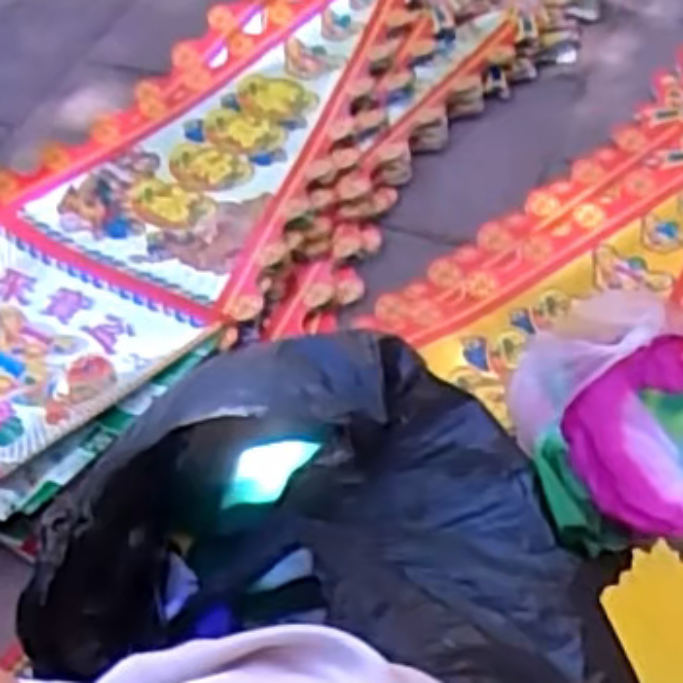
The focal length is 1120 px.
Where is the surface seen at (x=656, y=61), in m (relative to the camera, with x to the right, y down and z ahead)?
(0.375, -0.335, 1.356)

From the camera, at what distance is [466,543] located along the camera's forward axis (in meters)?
0.696

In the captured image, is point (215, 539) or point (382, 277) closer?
point (215, 539)

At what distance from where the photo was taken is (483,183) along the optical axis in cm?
118.6

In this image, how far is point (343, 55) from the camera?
130.7cm

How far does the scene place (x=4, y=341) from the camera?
1002 millimetres

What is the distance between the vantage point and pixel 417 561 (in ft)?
2.227

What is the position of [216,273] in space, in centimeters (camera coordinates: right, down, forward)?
(-12.0, -6.6, 107.1)

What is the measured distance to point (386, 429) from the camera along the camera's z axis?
70.4cm

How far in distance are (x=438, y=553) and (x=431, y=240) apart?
493 mm

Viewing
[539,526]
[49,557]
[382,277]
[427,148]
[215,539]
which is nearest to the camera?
[49,557]

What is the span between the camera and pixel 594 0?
1.360 m

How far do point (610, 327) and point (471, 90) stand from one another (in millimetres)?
597

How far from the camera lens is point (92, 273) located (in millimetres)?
1053

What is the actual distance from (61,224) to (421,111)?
41.2 centimetres

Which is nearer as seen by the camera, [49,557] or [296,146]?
[49,557]

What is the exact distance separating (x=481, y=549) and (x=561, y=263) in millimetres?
445

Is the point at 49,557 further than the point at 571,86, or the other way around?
the point at 571,86

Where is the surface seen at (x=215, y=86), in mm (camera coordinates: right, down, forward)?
(-144, -290, 1261)

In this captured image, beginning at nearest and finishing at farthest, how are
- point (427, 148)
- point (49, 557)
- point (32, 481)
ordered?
1. point (49, 557)
2. point (32, 481)
3. point (427, 148)

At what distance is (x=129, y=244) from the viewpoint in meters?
1.092

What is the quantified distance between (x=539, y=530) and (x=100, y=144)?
2.241 ft

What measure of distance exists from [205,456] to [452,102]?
0.612m
